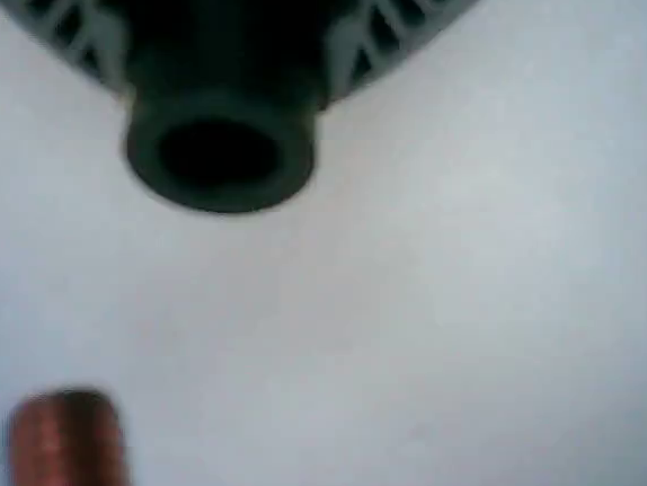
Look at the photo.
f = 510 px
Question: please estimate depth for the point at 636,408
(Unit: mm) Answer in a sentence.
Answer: The depth of the point at 636,408 is 169 millimeters.

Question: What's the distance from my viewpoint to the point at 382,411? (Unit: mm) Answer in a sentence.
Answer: The camera sees the point at 382,411 at a depth of 167 millimeters.

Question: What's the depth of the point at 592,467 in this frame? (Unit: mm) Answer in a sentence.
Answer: The distance between the lens and the point at 592,467 is 162 millimeters.

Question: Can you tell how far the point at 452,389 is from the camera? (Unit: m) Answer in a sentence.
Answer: The depth of the point at 452,389 is 0.17 meters.

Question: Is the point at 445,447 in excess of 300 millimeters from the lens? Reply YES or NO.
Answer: NO

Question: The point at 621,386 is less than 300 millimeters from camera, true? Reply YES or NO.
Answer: YES

